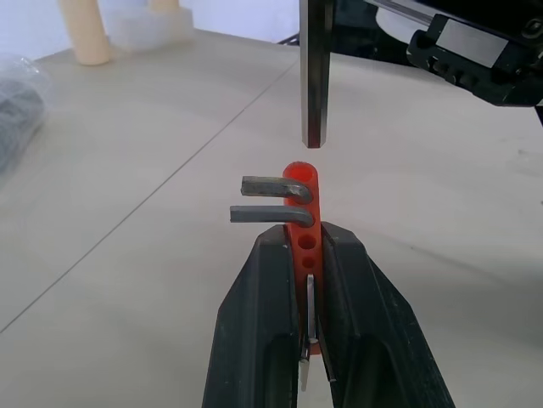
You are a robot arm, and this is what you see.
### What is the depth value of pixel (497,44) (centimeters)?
8.9 cm

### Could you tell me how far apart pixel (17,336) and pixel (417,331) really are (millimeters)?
255 mm

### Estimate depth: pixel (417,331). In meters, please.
0.062 m

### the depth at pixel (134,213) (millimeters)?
303 mm

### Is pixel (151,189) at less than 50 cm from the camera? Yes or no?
Yes

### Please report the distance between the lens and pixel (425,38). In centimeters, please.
10.1 cm

